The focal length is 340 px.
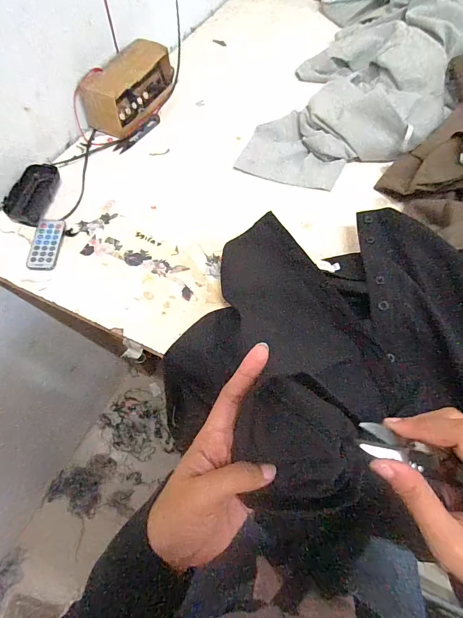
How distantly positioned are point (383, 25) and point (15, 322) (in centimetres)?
90.6

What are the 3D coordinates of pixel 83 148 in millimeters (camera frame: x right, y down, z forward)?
(-257, -279, 596)

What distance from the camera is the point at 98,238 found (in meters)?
0.510

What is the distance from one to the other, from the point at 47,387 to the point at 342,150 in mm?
801

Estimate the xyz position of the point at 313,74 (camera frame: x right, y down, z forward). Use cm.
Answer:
(16.5, -47.1, 69.1)

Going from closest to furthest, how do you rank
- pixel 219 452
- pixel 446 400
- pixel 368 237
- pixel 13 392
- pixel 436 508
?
pixel 436 508 < pixel 219 452 < pixel 446 400 < pixel 368 237 < pixel 13 392

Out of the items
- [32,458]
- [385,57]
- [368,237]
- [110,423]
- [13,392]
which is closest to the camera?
[368,237]

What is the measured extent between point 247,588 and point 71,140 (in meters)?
0.702

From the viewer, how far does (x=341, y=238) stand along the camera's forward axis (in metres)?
0.512

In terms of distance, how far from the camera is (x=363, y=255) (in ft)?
1.457

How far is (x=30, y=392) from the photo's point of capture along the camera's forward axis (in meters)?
0.773

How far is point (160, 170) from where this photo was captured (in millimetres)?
576

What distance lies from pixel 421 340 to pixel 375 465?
232 mm

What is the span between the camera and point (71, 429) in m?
1.022

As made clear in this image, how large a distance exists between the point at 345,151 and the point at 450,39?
1.118 feet

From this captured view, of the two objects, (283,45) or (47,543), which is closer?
(283,45)

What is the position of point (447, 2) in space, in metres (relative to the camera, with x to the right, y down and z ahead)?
(0.409, -0.579, 0.650)

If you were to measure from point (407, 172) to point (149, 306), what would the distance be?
43.9 centimetres

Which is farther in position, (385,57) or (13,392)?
(13,392)

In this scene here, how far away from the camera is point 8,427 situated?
75.8cm

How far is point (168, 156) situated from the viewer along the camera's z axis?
23.18 inches

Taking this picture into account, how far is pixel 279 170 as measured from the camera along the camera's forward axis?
0.574 metres

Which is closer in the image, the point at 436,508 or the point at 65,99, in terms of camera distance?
the point at 436,508
